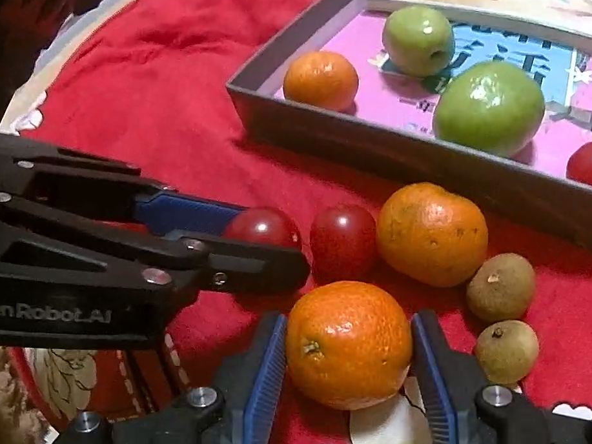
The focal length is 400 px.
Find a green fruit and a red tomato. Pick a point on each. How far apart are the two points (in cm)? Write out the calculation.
Green fruit: at (490, 109), depth ≈ 14.8 cm
Red tomato: at (343, 237), depth ≈ 15.2 cm
Difference in the image plane ≈ 7.8 cm
Depth difference = 15.2 - 14.8 = 0.4 cm
Distance = √(difference in the image plane² + depth difference²) = √(7.8² + 0.4²) = 7.8 cm
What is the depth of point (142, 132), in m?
0.235
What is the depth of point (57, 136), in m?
0.256
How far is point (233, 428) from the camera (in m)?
0.069
